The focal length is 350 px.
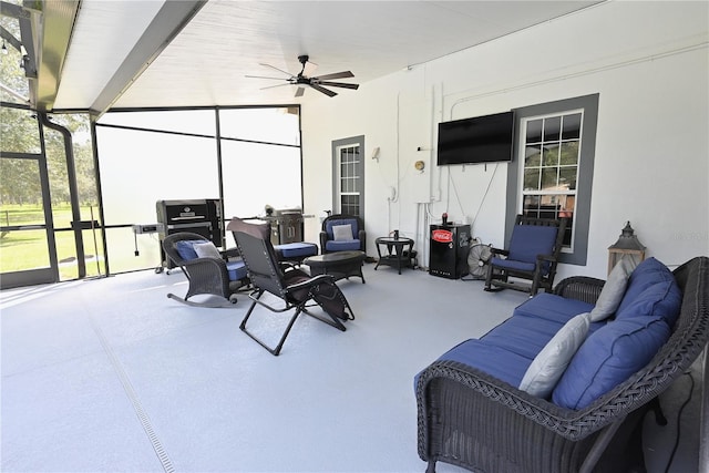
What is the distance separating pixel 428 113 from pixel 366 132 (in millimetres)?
1395

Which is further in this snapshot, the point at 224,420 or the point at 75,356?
the point at 75,356

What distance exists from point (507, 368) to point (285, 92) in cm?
627

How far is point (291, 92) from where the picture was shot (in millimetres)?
6629

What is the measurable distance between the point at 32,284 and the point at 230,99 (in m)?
4.37

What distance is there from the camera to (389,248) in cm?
606

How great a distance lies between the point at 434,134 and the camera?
5.62 meters

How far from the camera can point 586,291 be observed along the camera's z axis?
2797 mm

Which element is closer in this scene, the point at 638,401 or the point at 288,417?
the point at 638,401

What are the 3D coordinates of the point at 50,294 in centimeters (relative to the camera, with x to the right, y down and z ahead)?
(-426, 81, 492)

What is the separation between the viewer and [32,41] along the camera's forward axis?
347 centimetres

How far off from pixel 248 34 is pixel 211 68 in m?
1.15

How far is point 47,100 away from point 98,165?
1.21 m

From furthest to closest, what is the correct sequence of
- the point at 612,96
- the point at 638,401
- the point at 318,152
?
the point at 318,152 > the point at 612,96 > the point at 638,401

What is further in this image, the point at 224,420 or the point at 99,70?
the point at 99,70

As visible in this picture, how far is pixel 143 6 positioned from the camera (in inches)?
116

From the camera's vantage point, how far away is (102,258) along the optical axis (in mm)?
6035

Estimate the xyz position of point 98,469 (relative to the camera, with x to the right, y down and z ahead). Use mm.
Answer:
(-1276, 1157, 1749)

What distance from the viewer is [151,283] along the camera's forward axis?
5.42m

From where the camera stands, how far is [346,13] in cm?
370

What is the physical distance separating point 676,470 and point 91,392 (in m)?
3.41

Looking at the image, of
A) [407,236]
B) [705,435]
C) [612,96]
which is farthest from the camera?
[407,236]

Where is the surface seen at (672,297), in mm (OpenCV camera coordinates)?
(1402, 268, 1548)
